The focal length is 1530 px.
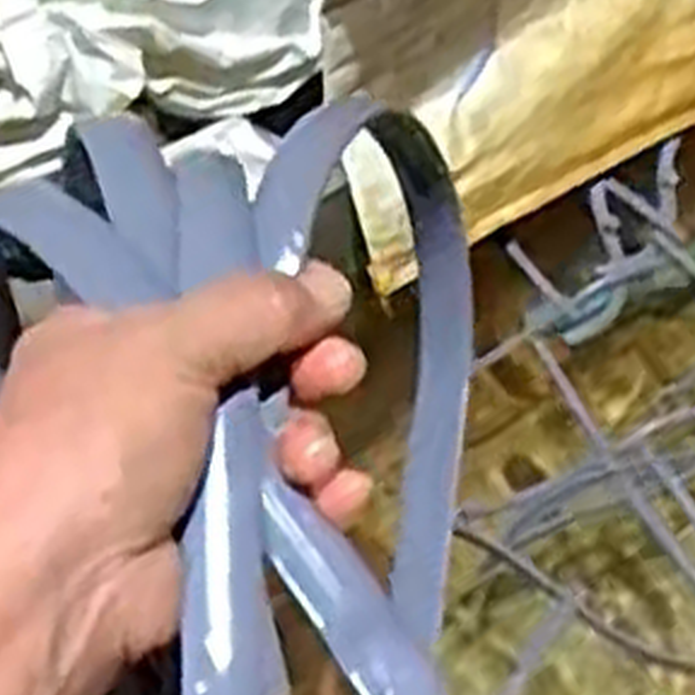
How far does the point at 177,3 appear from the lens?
1.026 metres

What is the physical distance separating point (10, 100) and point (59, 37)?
0.053m

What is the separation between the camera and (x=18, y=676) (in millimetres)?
340

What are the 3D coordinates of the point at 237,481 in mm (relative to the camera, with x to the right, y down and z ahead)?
(-26, 32, 373)

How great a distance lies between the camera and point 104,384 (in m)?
0.360

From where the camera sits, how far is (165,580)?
0.362m

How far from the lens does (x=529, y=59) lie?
79.8cm

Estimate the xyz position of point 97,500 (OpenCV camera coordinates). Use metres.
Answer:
(-0.055, 0.034, 0.345)

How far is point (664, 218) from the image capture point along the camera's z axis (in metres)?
0.877

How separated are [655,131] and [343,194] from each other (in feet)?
0.709

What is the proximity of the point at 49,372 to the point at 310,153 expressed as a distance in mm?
102

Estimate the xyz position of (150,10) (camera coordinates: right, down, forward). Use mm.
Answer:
(-131, -224, 1018)

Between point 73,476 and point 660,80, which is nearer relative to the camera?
point 73,476

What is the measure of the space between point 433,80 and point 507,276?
142mm

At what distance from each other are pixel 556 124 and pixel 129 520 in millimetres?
522

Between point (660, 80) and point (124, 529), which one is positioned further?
point (660, 80)

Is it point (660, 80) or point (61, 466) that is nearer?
point (61, 466)

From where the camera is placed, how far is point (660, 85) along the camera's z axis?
2.786 ft

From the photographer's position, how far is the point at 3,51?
0.992 m

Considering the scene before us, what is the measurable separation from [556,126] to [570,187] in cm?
4.1

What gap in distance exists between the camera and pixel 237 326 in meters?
0.373
